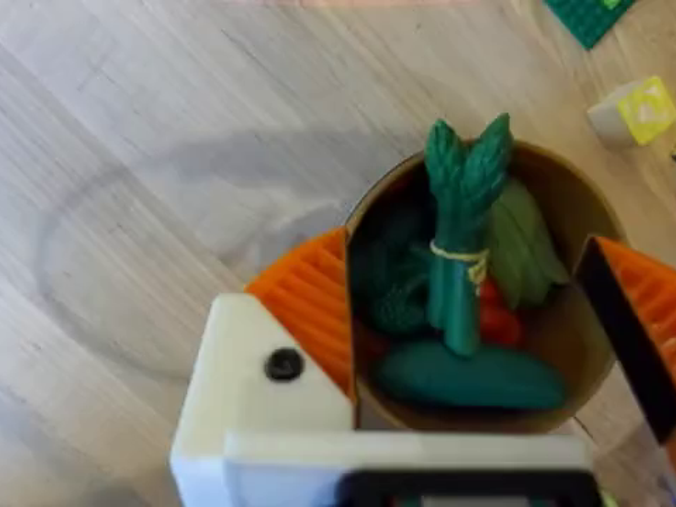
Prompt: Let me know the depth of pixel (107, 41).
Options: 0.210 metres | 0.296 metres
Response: 0.296 metres

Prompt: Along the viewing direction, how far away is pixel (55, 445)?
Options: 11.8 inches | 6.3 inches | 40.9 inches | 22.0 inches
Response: 11.8 inches

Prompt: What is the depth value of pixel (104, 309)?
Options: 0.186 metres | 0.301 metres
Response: 0.301 metres

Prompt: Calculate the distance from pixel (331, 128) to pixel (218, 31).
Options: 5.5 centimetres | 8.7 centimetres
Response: 8.7 centimetres

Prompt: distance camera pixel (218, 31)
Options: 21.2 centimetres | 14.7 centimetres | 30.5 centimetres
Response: 30.5 centimetres

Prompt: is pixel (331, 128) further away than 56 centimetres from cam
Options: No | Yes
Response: No

